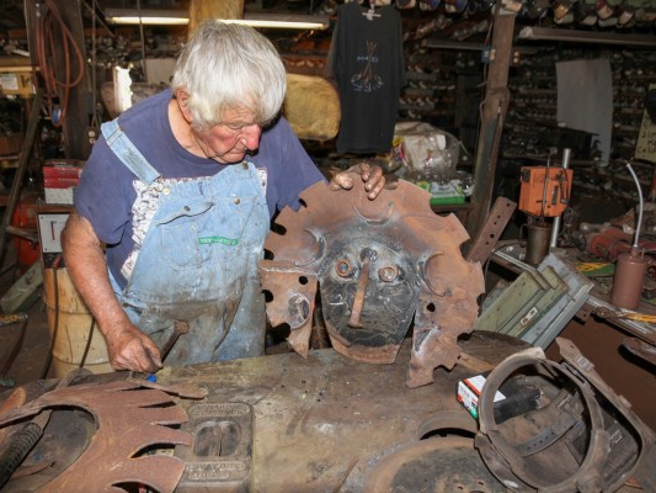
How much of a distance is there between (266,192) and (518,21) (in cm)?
472

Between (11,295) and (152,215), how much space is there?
151 inches

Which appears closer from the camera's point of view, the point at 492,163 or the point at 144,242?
the point at 144,242

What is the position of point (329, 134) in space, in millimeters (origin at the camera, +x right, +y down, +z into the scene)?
(8, -900, 3836)

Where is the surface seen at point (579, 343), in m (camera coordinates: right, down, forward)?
(1.49, 0.58, 2.88)

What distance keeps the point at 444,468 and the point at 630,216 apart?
291cm

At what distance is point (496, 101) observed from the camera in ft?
12.3

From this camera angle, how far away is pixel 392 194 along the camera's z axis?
4.96 feet

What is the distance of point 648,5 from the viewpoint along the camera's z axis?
485 centimetres

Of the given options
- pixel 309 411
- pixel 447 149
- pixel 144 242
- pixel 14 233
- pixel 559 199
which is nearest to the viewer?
pixel 309 411

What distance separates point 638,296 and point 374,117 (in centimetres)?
263

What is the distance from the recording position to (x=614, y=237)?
312 cm

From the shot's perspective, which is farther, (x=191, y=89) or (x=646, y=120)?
(x=646, y=120)

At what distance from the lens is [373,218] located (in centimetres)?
154

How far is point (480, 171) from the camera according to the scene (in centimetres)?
394

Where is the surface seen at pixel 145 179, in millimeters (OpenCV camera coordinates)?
(-631, -232, 1624)

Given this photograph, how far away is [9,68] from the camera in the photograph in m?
8.51

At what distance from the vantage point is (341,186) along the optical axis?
4.99 feet

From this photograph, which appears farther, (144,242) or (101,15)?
(101,15)

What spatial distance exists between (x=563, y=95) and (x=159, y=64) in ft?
19.1

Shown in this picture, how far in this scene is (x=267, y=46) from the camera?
1.51 metres

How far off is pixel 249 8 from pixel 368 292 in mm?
4295

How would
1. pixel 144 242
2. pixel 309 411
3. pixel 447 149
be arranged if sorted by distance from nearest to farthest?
pixel 309 411
pixel 144 242
pixel 447 149
